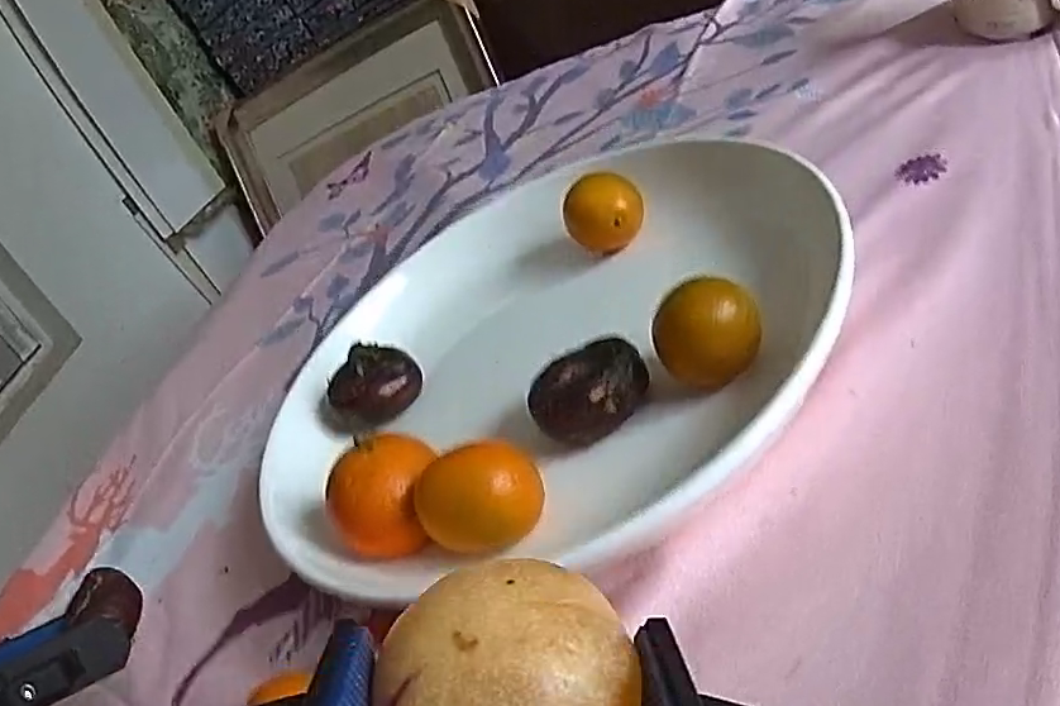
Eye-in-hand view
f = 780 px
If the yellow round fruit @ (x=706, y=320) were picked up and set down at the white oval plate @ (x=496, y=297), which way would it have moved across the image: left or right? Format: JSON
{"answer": "left"}
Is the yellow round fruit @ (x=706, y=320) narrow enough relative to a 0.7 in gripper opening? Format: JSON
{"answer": false}
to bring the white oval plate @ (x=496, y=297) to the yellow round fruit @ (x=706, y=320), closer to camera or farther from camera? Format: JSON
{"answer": "closer"}
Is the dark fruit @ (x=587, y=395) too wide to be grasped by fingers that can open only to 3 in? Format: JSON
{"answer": false}
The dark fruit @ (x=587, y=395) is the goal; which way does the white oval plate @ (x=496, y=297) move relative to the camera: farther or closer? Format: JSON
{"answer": "closer"}
